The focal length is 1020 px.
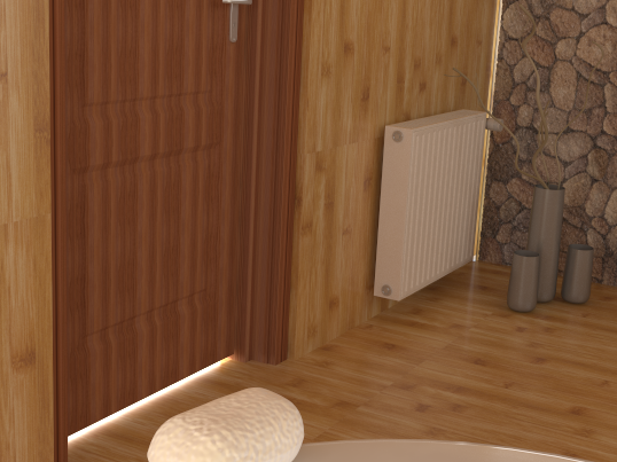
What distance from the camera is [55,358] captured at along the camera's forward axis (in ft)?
7.55

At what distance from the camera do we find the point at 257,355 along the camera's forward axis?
10.4ft

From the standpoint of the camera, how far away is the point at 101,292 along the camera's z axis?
2599 mm

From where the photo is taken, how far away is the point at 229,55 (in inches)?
114

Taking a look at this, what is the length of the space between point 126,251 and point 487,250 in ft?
7.03

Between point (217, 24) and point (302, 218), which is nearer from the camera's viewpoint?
point (217, 24)

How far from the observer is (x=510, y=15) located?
13.6ft

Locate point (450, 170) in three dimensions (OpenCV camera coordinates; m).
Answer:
(0.52, -0.22, 3.70)

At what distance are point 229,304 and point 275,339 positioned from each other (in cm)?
18

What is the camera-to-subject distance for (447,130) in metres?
3.62

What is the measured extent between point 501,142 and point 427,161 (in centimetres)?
87

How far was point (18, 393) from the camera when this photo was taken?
218 cm

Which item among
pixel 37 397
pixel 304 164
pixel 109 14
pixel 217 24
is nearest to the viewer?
pixel 37 397

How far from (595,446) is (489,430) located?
11.3 inches

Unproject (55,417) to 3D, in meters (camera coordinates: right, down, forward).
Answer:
(-0.57, 0.42, 2.33)

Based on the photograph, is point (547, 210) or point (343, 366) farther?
point (547, 210)

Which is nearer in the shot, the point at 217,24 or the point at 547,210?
the point at 217,24

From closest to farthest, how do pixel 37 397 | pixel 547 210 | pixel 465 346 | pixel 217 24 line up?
pixel 37 397
pixel 217 24
pixel 465 346
pixel 547 210

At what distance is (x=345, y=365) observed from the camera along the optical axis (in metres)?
3.18

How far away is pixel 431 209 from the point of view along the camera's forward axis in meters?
3.62

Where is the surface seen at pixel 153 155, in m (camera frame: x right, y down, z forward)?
(-0.40, -0.20, 2.68)

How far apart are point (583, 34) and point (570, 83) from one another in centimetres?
20

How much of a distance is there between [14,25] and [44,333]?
2.15 feet
